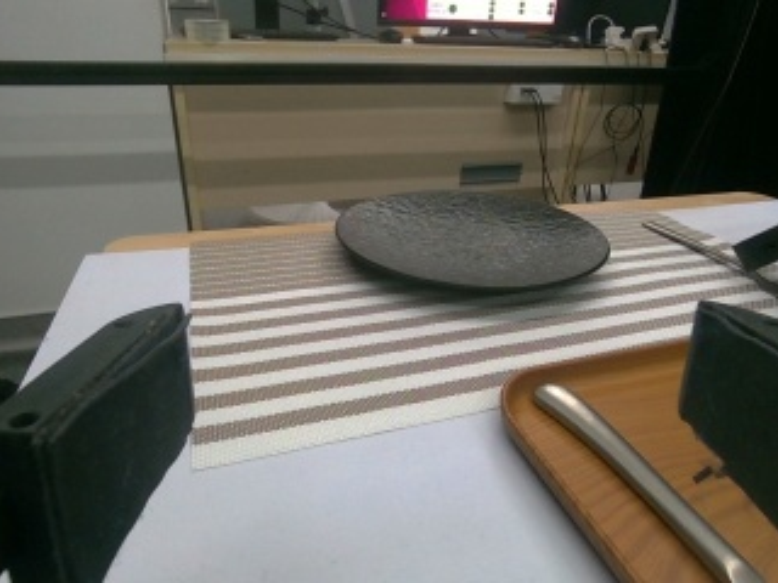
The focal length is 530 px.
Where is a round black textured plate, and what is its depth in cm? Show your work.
Location: (489, 241)
Edges: (341, 241), (606, 241)
Size in the image = 606 − 341 = 265 px
Physical size ≈ 19.8 cm
Depth = focal length × physical size / size in the image = 530 × 19.8 / 265 = 39.6 cm
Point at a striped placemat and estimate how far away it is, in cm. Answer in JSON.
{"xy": [344, 353], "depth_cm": 29.0}
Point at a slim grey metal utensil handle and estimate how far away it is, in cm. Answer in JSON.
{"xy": [565, 406], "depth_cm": 24.0}
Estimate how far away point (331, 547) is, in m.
0.18
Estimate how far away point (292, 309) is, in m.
0.33
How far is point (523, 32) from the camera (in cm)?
177.5
